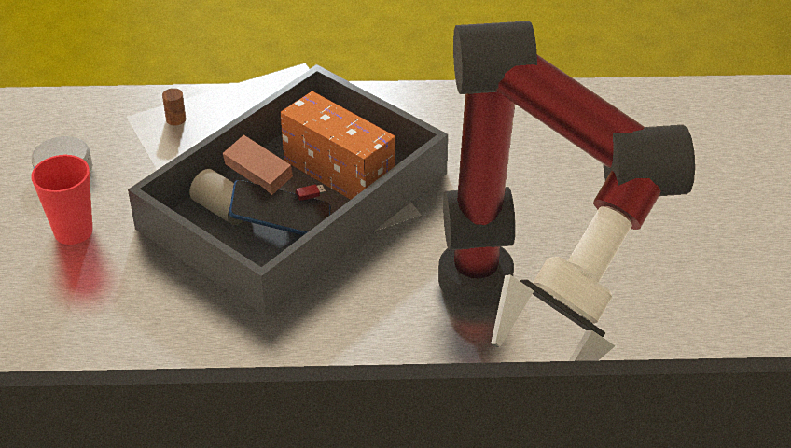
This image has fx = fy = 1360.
Estimate how far from the lens the cylinder near (214, 194) is. Report lengths in feet.
6.2 feet
From the block near (257, 164), how far is the cup near (65, 197)? Report lengths in feet.
0.9 feet
The phone near (276, 208) is how far from the camera? Report lengths in feet.
6.2 feet
Would you say the cup near (65, 197) sits under 3 feet away from the camera?
no
How far away does the block near (257, 164) sit from the point where this was shot? Report lengths in feet.
6.2 feet
